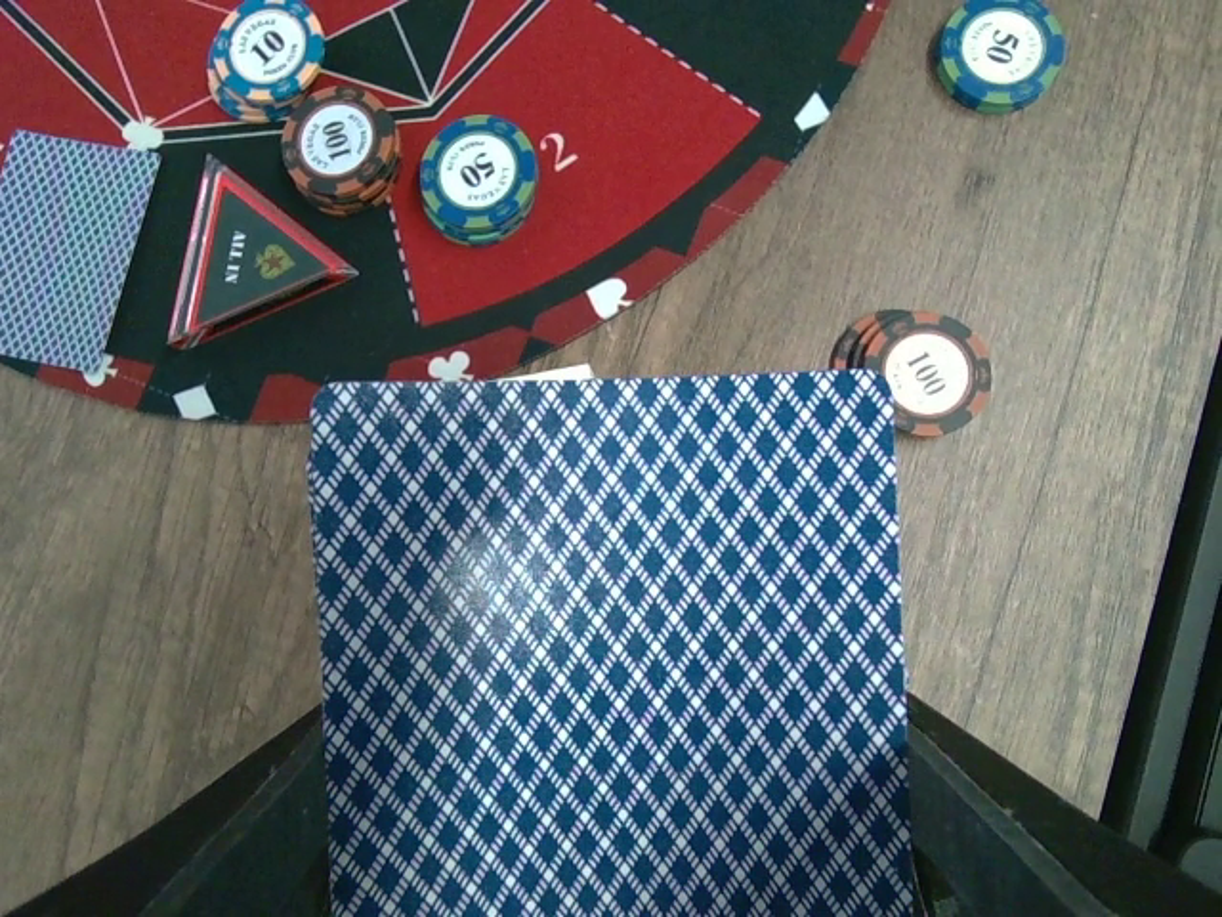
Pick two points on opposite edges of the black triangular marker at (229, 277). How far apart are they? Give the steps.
Actual span ~ 6.0 cm
Edge pixels: (174, 347), (281, 215)
Apparent span = sqrt((281 - 174)**2 + (347 - 215)**2) = 170 px
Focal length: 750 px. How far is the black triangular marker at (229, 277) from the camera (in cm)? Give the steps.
Distance = focal length * actual span / apparent span = 750 * 6.0 / 170 = 26.5 cm
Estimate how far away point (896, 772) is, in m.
0.077
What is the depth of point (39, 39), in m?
0.286
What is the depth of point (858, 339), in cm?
24.4
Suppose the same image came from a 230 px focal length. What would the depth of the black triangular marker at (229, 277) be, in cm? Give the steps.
Distance = focal length * actual span / apparent span = 230 * 6.0 / 170 = 8.1 cm
